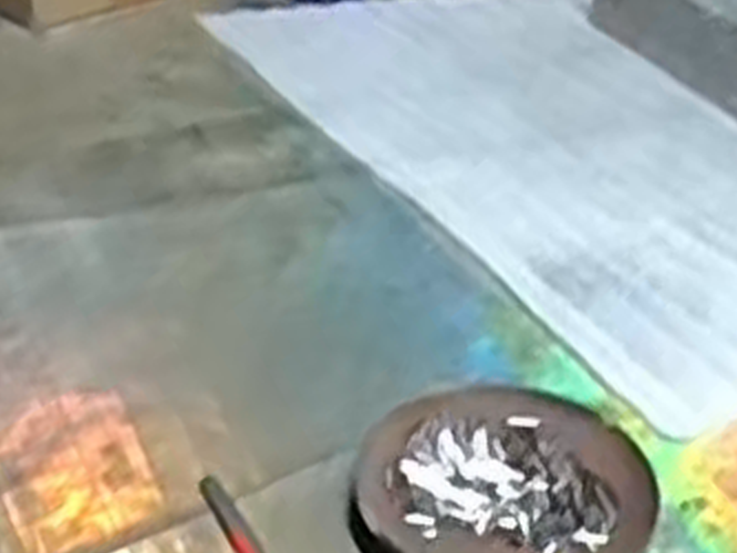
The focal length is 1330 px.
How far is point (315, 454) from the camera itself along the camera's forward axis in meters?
0.53

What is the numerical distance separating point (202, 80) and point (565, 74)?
239 mm

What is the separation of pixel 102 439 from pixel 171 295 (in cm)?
11.6

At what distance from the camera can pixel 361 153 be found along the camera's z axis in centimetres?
75.5

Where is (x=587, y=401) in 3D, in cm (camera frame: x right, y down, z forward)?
(9.7, 5.5, 58.1)

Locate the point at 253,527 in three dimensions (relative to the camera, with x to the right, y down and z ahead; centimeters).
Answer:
(-4.2, 9.3, 49.7)

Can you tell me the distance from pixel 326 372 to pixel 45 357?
0.392 feet

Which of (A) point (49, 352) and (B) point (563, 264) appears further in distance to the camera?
(B) point (563, 264)

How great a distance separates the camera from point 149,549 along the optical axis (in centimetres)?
48.4

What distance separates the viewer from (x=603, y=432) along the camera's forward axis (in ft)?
1.77

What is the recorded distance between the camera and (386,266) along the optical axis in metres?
0.66

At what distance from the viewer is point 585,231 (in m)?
0.70

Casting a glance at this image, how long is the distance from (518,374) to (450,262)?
9.6 centimetres

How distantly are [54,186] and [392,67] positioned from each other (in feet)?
0.84

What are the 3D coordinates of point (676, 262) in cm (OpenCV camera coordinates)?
(16.0, -0.7, 68.2)

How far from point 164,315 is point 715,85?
16.67 inches

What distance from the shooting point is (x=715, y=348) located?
0.61m

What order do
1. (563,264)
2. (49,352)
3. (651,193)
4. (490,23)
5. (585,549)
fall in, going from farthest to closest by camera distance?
1. (490,23)
2. (651,193)
3. (563,264)
4. (49,352)
5. (585,549)

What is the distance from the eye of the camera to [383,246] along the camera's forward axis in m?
0.68

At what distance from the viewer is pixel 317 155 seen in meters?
0.75

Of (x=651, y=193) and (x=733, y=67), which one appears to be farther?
(x=733, y=67)

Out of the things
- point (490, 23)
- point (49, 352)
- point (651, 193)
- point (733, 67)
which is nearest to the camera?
point (49, 352)

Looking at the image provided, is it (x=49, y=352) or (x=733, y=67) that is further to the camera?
(x=733, y=67)
